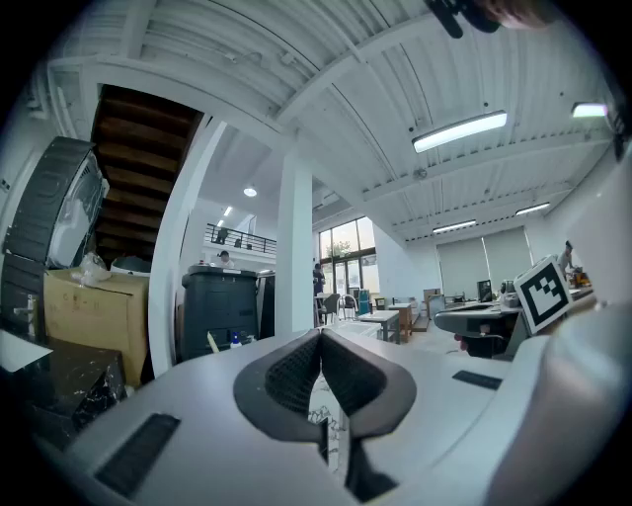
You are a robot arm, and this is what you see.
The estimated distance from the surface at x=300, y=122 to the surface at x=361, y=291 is 4.8 m.
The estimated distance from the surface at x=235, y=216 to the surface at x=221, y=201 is 1.0 m.
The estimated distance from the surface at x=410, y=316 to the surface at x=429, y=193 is 2.6 m.
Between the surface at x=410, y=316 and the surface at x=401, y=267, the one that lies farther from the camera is the surface at x=401, y=267.
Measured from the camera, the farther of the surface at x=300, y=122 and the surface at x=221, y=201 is the surface at x=221, y=201.
